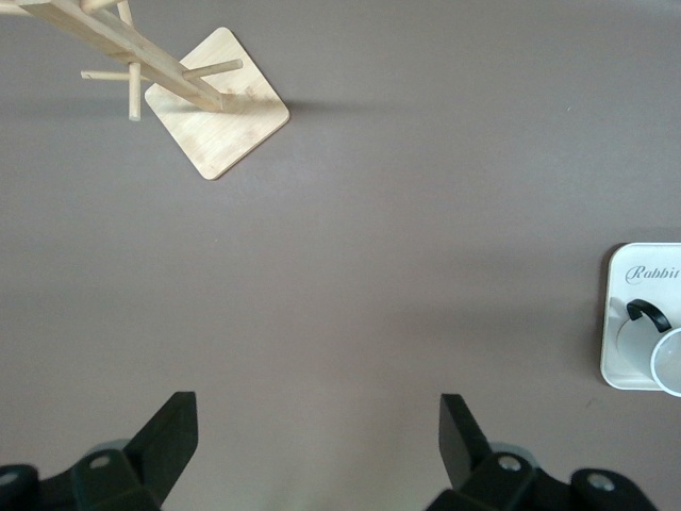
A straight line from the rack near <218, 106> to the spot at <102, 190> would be 23 cm long.
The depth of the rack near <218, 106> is 59 cm.
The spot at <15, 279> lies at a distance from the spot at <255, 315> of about 40 cm.
